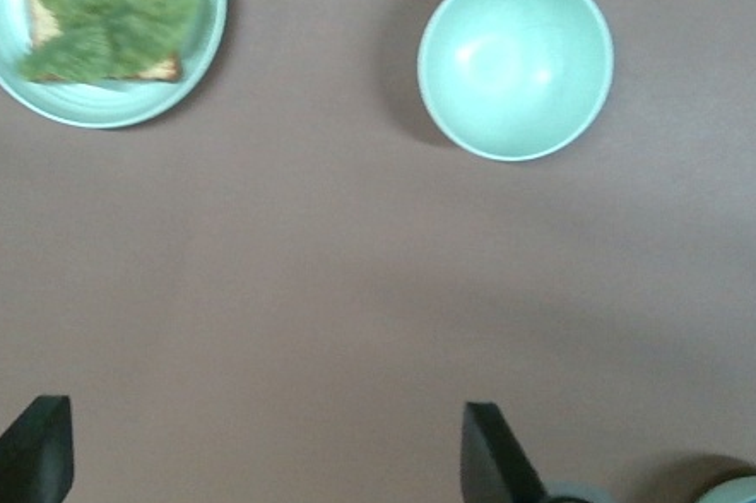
Query: Break down the path from the hand to the pale green bowl at (515, 52) into its three gripper-frame parts.
Result: You'd move 6.6 inches right, 5.3 inches up and 14.0 inches forward.
